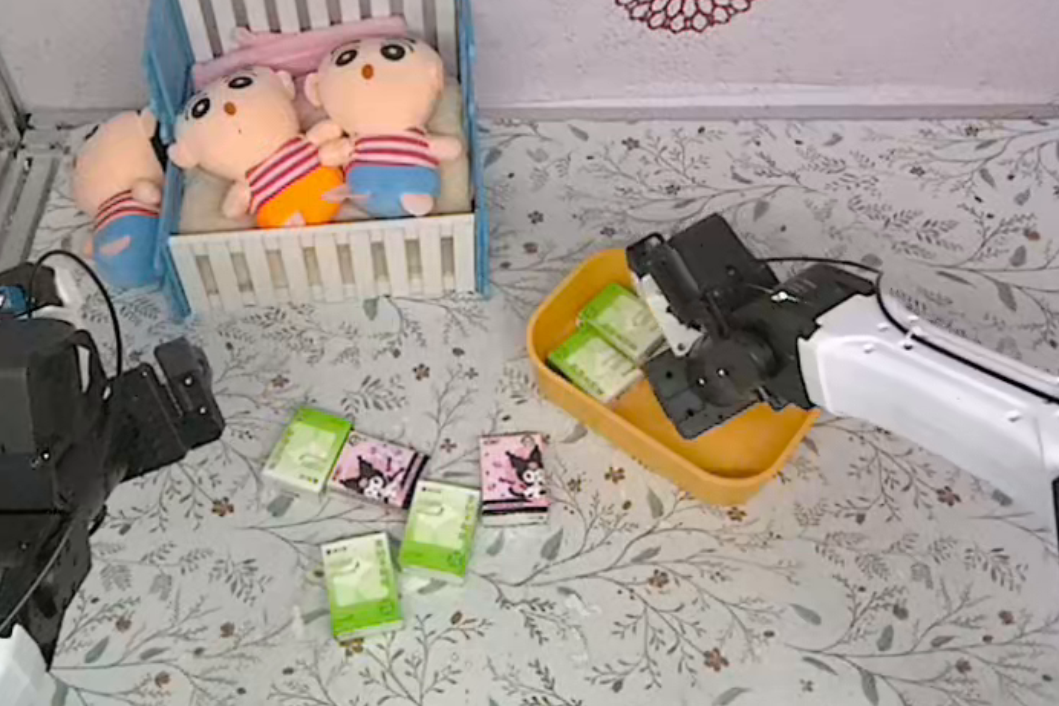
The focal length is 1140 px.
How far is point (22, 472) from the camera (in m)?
0.572
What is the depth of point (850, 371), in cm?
62.9
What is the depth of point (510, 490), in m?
0.934
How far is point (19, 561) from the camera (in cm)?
52.9
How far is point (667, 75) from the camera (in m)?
1.264
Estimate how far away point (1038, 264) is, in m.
1.120
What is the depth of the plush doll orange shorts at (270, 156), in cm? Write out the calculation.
Edges: (205, 91), (336, 222)
Physical size ≈ 17.1 cm
Apparent size = √((336 − 205)² + (222 − 91)²) = 185 px
Distance from the camera = focal length × physical size ÷ apparent size = 1140 × 17.1 ÷ 185 = 105.4 cm
